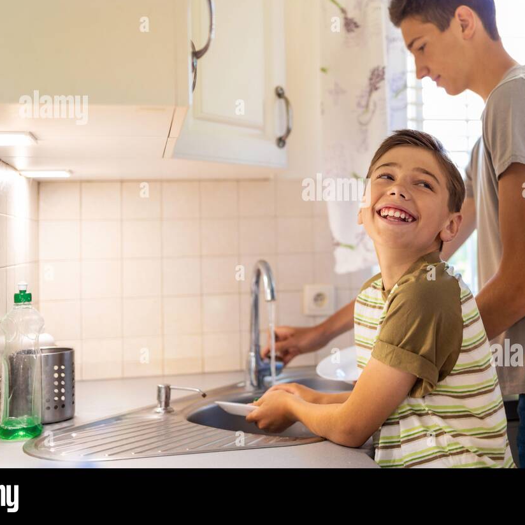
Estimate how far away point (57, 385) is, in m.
1.032
